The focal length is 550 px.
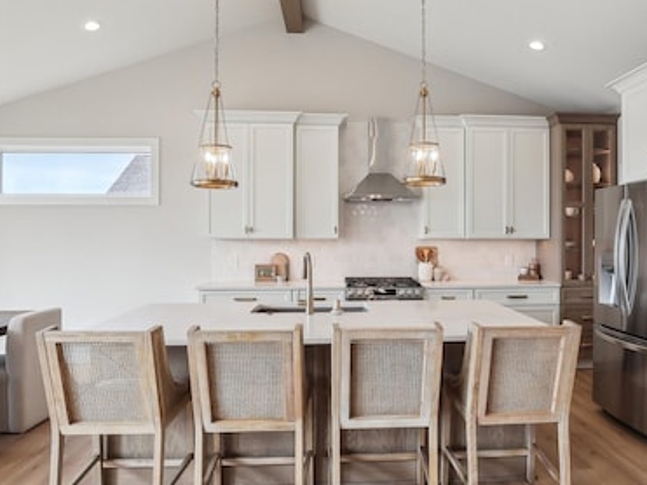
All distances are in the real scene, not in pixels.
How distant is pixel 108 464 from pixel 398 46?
438 centimetres

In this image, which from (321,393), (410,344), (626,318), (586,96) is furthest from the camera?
(586,96)

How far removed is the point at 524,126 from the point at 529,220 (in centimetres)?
91

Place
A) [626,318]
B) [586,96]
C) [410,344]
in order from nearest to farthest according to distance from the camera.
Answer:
[410,344] < [626,318] < [586,96]

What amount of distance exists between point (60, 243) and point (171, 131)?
61.0 inches

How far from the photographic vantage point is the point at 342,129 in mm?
5420

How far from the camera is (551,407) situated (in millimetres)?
2307

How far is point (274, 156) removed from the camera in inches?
200

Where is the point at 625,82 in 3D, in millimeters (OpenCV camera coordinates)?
(2178, -1149, 3772)

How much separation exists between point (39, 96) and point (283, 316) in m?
4.05

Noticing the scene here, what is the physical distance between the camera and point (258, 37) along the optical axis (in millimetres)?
5566

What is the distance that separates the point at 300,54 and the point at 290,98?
1.50 feet

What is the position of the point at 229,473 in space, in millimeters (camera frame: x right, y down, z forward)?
(-477, 1194, 2862)

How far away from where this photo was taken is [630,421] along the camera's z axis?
346cm

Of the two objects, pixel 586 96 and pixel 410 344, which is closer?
pixel 410 344

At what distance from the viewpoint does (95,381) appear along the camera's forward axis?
231 centimetres

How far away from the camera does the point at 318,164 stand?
16.8ft

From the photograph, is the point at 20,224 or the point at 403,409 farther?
the point at 20,224

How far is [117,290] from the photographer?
5.60m

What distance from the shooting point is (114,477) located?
114 inches

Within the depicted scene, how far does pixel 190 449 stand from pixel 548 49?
3.90 metres

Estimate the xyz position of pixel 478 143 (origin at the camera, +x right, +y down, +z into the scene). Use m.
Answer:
(1.50, -0.95, 5.14)
